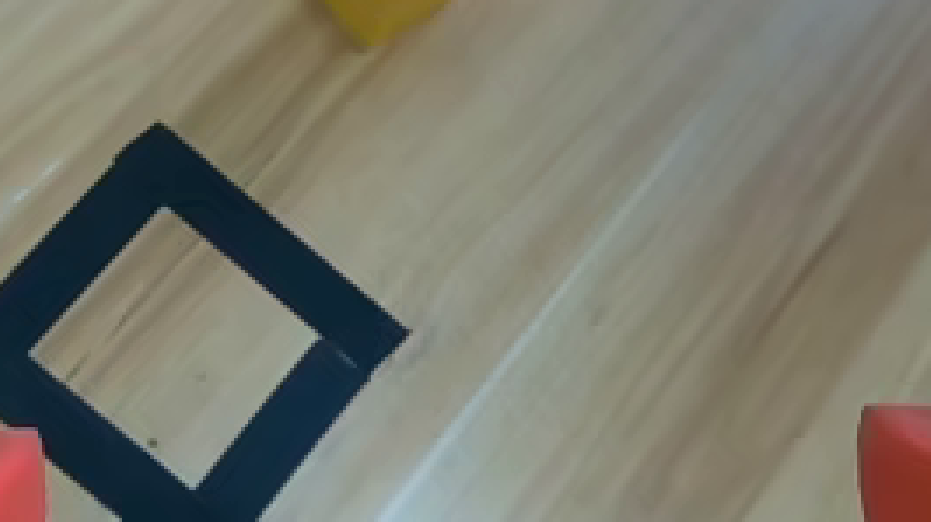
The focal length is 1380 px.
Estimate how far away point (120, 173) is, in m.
0.42
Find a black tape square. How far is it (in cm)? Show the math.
Location: (159, 173)
Edge pixels: (42, 241), (304, 457)
Size in pixels = √((304 − 42)² + (457 − 241)²) = 340 px
Actual size ≈ 10.1 cm
Depth = focal length × actual size ÷ size in pixels = 1380 × 10.1 ÷ 340 = 41.0 cm
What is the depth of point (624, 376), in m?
0.44
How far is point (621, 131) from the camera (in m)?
0.46
